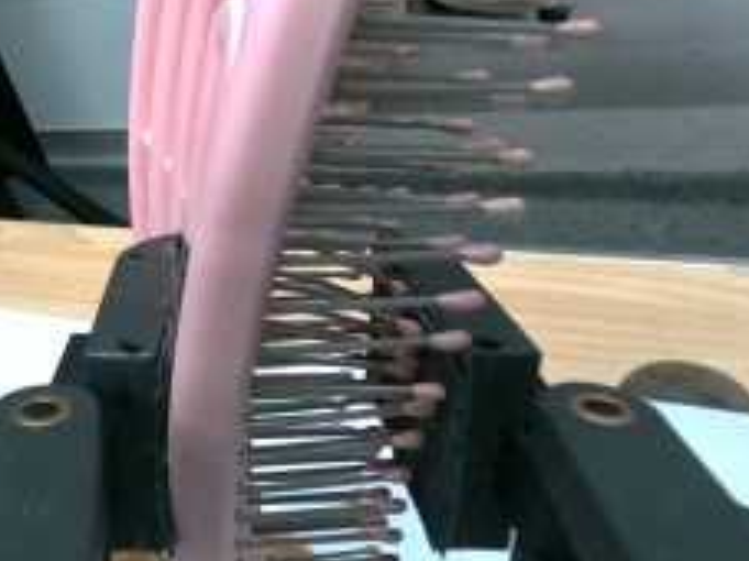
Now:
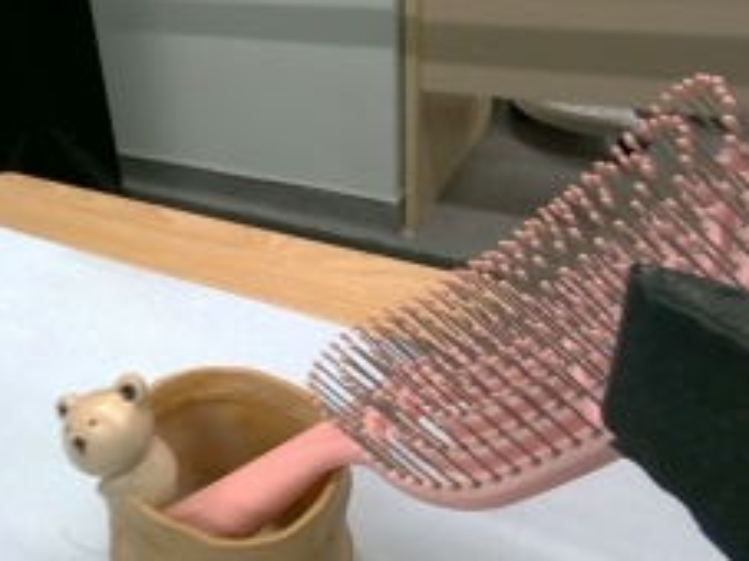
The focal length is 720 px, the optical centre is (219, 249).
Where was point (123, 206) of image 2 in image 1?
[36, 232]
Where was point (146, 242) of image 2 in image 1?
[68, 274]
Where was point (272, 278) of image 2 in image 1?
hidden
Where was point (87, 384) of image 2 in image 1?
hidden
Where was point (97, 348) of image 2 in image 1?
hidden
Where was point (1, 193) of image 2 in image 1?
out of view
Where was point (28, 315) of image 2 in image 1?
out of view
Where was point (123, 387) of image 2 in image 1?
out of view
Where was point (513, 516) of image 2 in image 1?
out of view
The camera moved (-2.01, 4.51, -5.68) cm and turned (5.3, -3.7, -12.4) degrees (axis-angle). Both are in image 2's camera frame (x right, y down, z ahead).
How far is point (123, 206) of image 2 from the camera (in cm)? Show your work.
Same point in image 1: (36, 232)
Lens distortion: small
Without the rotation = (36, 232) rotated by (-5.3, 3.7, 12.4) degrees = (85, 265)
Disparity in y = 265 − 206 = 59 px
Pixels from centre = 265 − 249 = 16 px
Depth = (focal length × move down − pixels from centre × move ahead) / disparity = (720 × 4.51 − 16 × (-5.68)) / 59 = (3247.2 − (-90.88)) / 59 = 3338.08 / 59 = 56.6 cm
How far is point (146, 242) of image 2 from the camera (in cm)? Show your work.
Same point in image 1: (68, 274)
Lens distortion: small
Without the rotation = (68, 274) rotated by (-5.3, 3.7, 12.4) degrees = (106, 312)
Disparity in y = 312 − 242 = 70 px
Pixels from centre = 312 − 249 = 63 px
Depth = (focal length × move down − pixels from centre × move ahead) / disparity = (720 × 4.51 − 63 × (-5.68)) / 70 = (3247.2 − (-357.84)) / 70 = 3605.04 / 70 = 51.5 cm
